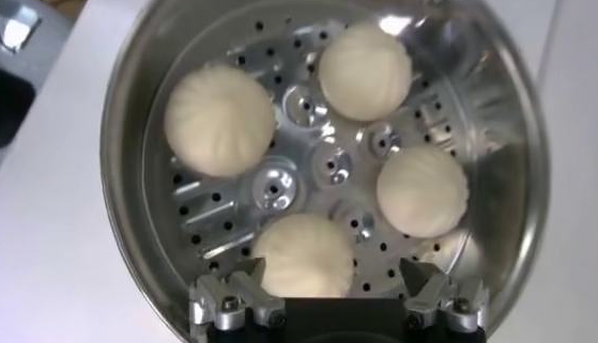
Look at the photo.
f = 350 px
please estimate depth for the baozi @ (303, 256)
In millimeters, please. 251
Which is nearer to the camera, would you say: point (409, 13) or point (139, 330)? point (409, 13)
How far from the camera would you say point (294, 329) is? In millimeters, please. 139
